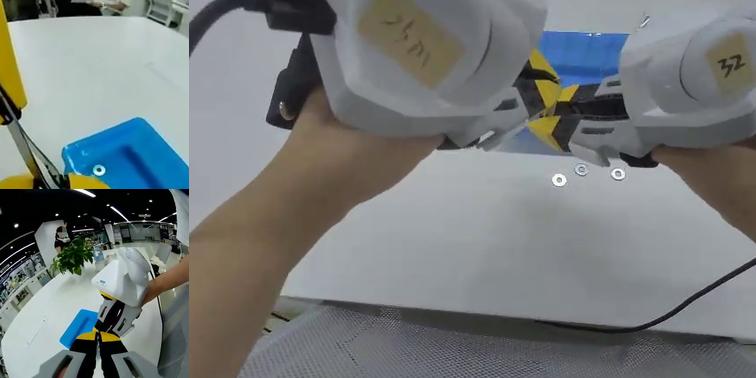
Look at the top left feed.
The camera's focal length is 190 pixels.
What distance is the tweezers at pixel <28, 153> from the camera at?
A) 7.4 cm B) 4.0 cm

A)

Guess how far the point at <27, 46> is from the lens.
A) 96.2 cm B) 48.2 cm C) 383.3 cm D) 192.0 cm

B)

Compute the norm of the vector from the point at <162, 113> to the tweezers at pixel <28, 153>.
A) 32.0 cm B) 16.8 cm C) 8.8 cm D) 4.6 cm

A)

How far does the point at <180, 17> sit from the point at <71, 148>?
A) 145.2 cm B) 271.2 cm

B)

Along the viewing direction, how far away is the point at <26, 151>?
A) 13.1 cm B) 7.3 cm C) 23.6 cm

B)

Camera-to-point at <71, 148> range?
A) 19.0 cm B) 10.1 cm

A)

